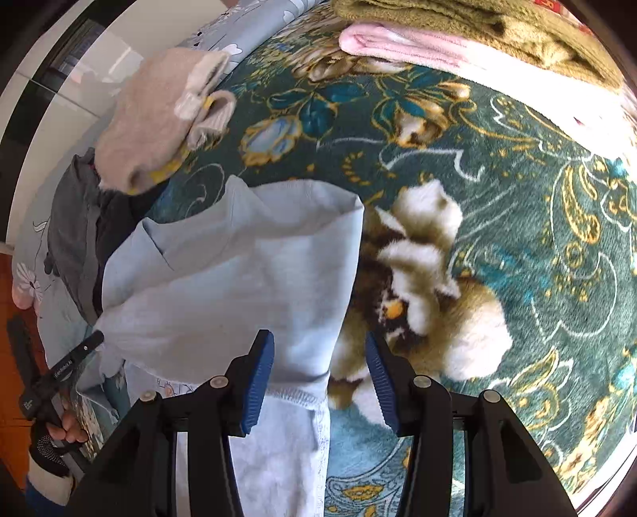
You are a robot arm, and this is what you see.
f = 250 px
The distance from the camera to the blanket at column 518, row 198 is 5 inches.
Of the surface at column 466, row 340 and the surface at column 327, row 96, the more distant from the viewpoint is the surface at column 327, row 96.
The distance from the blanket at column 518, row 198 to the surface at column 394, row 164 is 4 inches.
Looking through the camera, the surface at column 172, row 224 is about 10 inches away.
